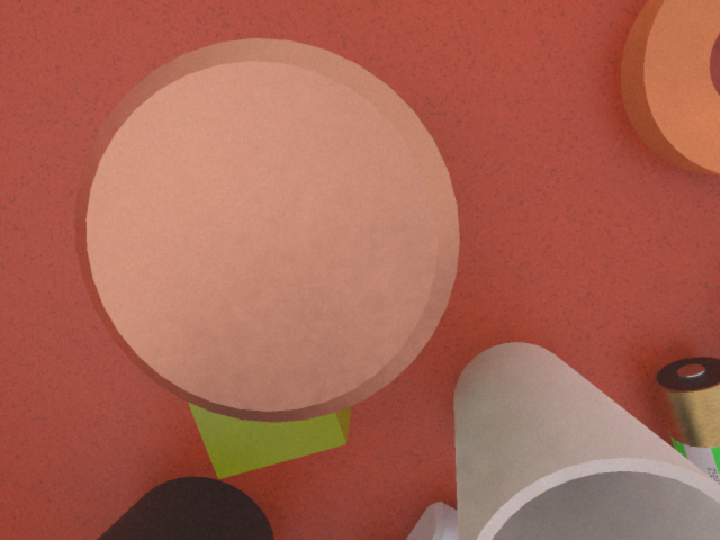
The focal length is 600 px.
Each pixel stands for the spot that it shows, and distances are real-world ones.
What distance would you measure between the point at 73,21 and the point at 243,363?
0.169m

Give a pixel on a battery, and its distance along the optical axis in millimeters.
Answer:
[693,410], 203 millimeters

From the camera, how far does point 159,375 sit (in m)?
0.104

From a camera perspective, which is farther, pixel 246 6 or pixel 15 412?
pixel 15 412

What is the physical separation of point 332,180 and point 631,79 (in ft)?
0.479

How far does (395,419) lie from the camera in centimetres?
23.4

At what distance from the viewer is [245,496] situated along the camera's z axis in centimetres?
24.2

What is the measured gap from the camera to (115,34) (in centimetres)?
20.9

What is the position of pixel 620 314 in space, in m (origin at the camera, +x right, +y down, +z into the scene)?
(0.097, 0.016, 0.222)

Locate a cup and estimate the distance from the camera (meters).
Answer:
[559,440], 0.136 meters

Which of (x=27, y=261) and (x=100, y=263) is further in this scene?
(x=27, y=261)

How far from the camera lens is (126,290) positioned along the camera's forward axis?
0.329 feet

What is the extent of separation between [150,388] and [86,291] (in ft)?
0.147

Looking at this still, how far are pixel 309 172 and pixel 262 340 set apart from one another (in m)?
0.029

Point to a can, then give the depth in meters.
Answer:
[267,230], 0.097 meters

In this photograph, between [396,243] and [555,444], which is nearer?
[396,243]

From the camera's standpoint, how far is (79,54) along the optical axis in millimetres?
211

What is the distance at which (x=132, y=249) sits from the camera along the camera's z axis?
0.324 ft

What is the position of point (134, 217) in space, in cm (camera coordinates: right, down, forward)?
(-3.7, -0.9, 9.8)

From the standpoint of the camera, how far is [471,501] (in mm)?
143
